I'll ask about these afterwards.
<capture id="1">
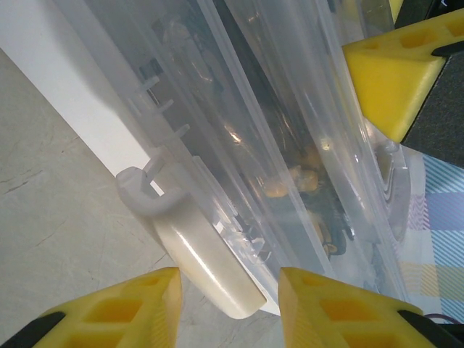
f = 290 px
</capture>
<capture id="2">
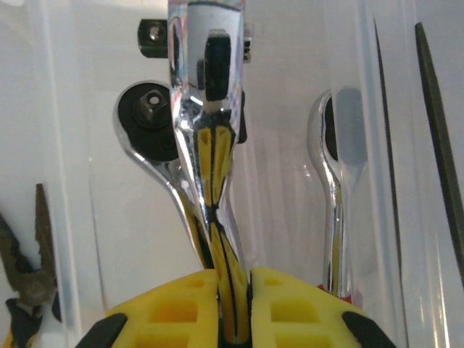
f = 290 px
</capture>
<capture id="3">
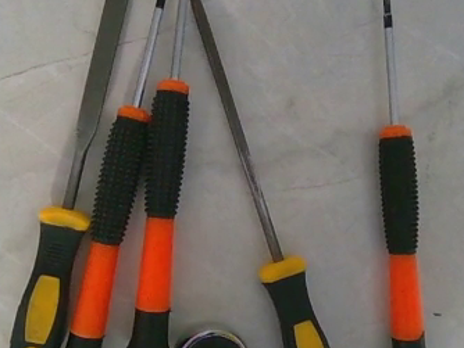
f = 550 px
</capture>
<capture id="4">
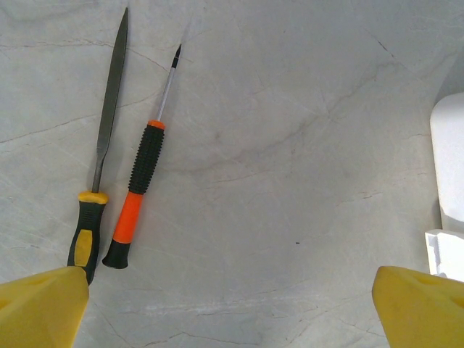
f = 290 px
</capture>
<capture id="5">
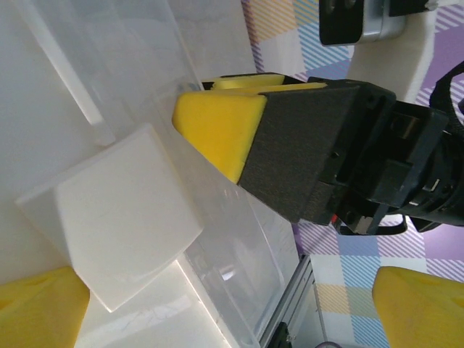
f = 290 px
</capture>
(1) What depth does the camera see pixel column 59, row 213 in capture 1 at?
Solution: 13.9 cm
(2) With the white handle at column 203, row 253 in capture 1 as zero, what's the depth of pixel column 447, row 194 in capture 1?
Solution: 51.3 cm
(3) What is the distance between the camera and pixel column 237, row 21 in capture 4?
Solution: 18.8 cm
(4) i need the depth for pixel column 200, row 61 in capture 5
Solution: 41.1 cm
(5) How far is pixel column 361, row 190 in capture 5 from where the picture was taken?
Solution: 11.7 cm
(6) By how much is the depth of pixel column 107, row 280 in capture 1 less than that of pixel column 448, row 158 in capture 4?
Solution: 6.1 cm
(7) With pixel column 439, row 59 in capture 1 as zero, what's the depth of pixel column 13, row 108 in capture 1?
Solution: 4.1 cm
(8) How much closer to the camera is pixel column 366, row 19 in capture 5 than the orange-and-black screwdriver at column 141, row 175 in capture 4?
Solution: 4.5 cm
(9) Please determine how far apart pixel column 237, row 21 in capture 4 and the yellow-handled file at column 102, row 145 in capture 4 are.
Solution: 11.9 cm
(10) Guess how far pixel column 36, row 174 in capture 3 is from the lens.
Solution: 18.6 cm
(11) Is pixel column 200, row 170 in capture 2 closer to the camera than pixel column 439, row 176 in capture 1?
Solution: yep
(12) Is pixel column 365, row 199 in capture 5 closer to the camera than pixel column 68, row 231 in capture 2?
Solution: yep
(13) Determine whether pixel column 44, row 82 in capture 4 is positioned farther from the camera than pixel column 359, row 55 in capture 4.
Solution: nope
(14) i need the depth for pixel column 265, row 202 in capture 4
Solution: 20.6 cm
